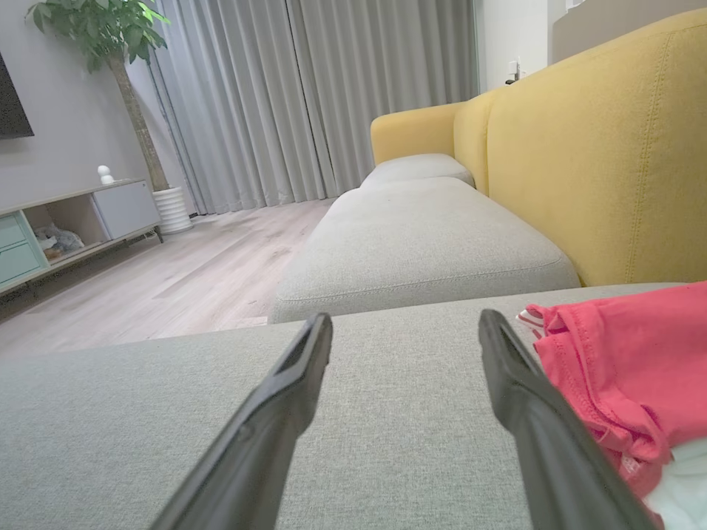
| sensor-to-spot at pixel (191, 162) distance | 392cm. |
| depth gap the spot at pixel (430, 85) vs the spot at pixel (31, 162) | 85cm. |
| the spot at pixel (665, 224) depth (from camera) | 47cm. |
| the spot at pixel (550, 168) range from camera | 76cm. |
